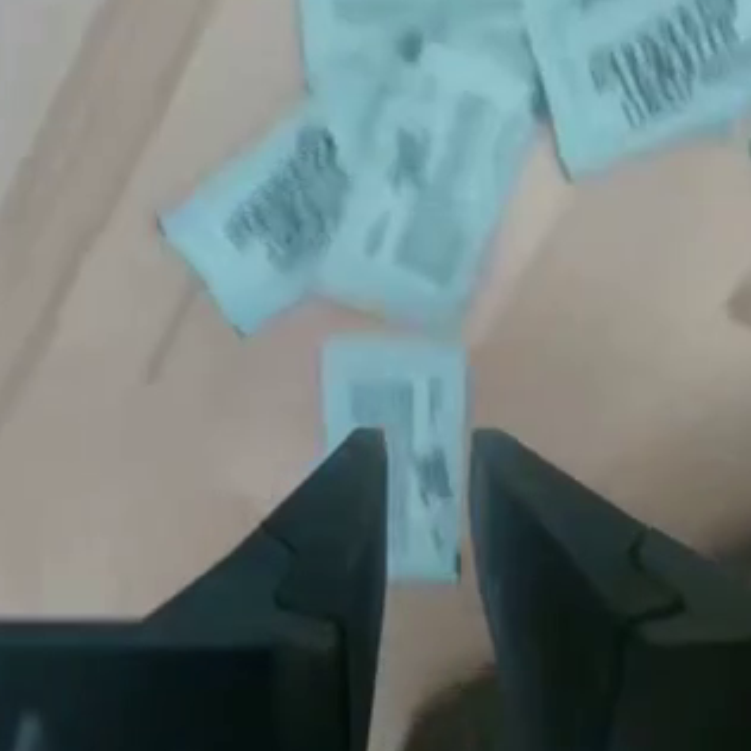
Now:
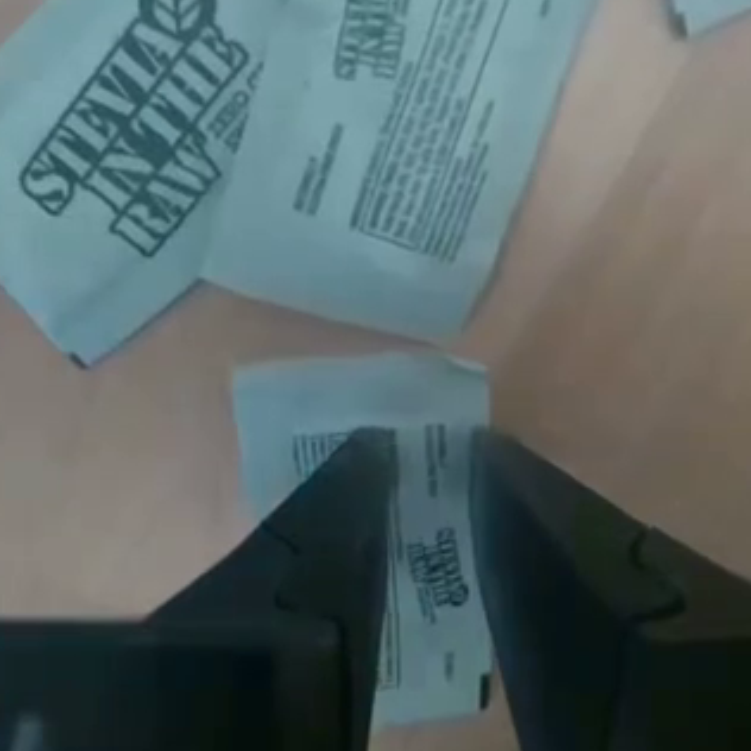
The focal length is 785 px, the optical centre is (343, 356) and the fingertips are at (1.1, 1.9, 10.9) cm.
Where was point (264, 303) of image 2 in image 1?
[346, 306]
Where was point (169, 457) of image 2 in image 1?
[282, 392]
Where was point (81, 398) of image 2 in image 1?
[237, 354]
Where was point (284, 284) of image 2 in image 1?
[356, 292]
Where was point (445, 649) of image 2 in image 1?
[433, 526]
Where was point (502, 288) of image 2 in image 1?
[474, 305]
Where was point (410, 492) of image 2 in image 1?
[419, 419]
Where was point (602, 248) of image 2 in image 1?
[529, 283]
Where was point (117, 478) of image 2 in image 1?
[250, 403]
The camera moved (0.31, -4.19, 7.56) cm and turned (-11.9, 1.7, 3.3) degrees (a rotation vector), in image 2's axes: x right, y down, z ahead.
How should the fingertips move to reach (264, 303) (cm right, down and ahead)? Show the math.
In image 1: (346, 306)
Lens distortion: small
With the camera's turn undone = (346, 306) rotated by (11.9, -1.7, -3.3) degrees = (315, 138)
Shift in y = 138 - 303 = -165 px
Pixels from centre = 138 - 356 = -218 px
Depth = (focal length * move down - pixels from centre * move ahead) / shift = (785 * (-4.19) - (-218) * 7.56) / (-165) = (-3289.15 - (-1648.08)) / (-165) = -1641.07 / (-165) = 9.9 cm
Right of the camera = (x - centre x) * depth / focal length = (264 - 343) * 9.9 / 785 = -1.0 cm
Down from the camera = (y - centre y) * depth / focal length = (303 - 356) * 9.9 / 785 = -0.7 cm
From the fingertips = (right, down, depth) - fingertips = (-1.0, -0.7, 9.9) - (1.1, 1.9, 10.9) = (-2.1, -2.6, -1.0) cm
Would the fingertips close on that exact spot? no
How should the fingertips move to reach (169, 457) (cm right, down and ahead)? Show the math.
In image 1: (282, 392)
Lens distortion: small
With the camera's turn undone = (282, 392) rotated by (11.9, -1.7, -3.3) degrees = (255, 232)
Shift in y = 232 - 457 = -225 px
Pixels from centre = 232 - 356 = -124 px
Depth = (focal length * move down - pixels from centre * move ahead) / shift = (785 * (-4.19) - (-124) * 7.56) / (-225) = (-3289.15 - (-937.44)) / (-225) = -2351.71 / (-225) = 10.5 cm
Right of the camera = (x - centre x) * depth / focal length = (169 - 343) * 10.5 / 785 = -2.3 cm
Down from the camera = (y - centre y) * depth / focal length = (457 - 356) * 10.5 / 785 = 1.4 cm
From the fingertips = (right, down, depth) - fingertips = (-2.3, 1.4, 10.5) - (1.1, 1.9, 10.9) = (-3.4, -0.5, -0.4) cm
Would the fingertips close on that exact spot? maybe
